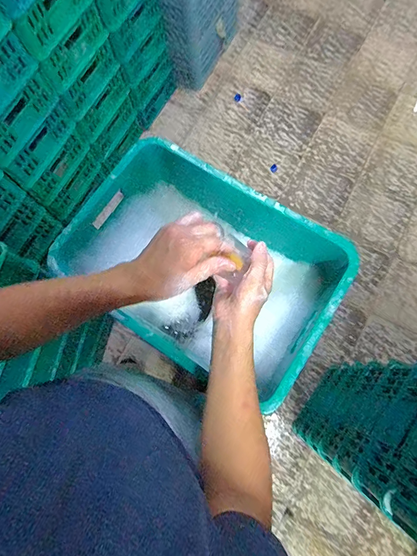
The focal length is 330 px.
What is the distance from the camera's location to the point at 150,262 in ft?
1.338

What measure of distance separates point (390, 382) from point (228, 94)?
66.36 inches

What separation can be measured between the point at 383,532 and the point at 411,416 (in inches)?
38.96

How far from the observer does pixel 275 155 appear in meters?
1.729

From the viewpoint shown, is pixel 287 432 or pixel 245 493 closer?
pixel 245 493

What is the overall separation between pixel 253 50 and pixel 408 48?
2.916 feet

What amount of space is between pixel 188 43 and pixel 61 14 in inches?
30.09

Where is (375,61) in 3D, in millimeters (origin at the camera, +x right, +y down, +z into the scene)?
(954, -1240, 1893)

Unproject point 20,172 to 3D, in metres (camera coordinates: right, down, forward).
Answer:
(-0.683, -0.383, 1.202)

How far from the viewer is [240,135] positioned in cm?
177.7

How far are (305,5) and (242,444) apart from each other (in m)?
2.573

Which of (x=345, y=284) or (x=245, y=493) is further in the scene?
(x=345, y=284)

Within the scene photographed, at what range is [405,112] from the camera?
1.799 meters

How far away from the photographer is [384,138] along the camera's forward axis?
5.759 ft

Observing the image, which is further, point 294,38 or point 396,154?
point 294,38

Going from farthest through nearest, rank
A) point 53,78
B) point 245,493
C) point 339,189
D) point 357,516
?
point 339,189 → point 357,516 → point 53,78 → point 245,493

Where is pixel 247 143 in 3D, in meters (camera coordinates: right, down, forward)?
(0.208, -0.714, 1.764)

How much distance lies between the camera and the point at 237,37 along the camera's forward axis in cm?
195.9

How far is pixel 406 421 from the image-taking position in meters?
0.673

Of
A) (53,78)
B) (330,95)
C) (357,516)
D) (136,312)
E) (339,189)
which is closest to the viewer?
(136,312)

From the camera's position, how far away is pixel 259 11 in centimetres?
202.3

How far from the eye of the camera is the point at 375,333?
57.22 inches

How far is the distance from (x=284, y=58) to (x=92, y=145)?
1.266m
